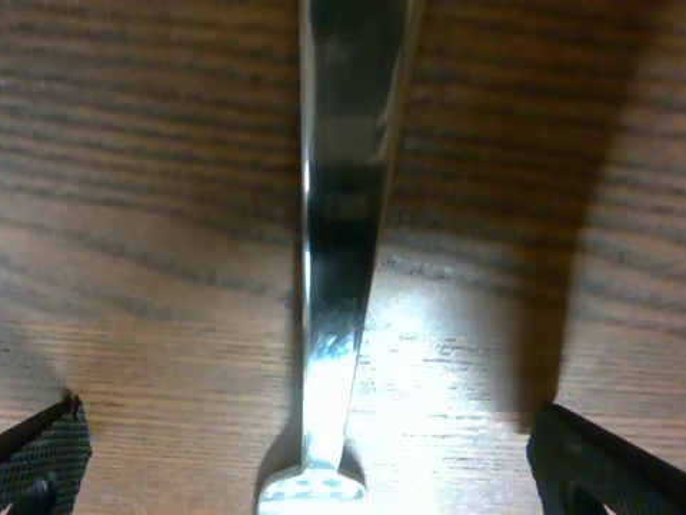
Prompt: What's the range from the camera to point (588,85)? [metres]
Response: About 0.065 m from the camera.

Prompt: depth from camera for the spoon handle near (339,215)
[metres]
Response: It's about 0.071 m away.

Prompt: Depth estimate for point (290,35), please. [metres]
Response: Estimated at 0.058 m.

Prompt: Please tell me the depth of point (23,371) as seen from the camera. [metres]
Response: Its depth is about 0.084 m.

Prompt: Would you say point (449,79) lies more than 0.1 m from where the camera is? Return a boolean.
Response: False

Prompt: What is the depth value of point (483,209)? [metres]
Response: I'd say 0.074 m.

Prompt: How far away does point (155,241) sit from the point where this was shot? [metres]
Response: Roughly 0.072 m.

Prompt: What is the distance between the spoon handle near (339,215) and point (23,371), measured point to point? [metres]
Response: Roughly 0.069 m.

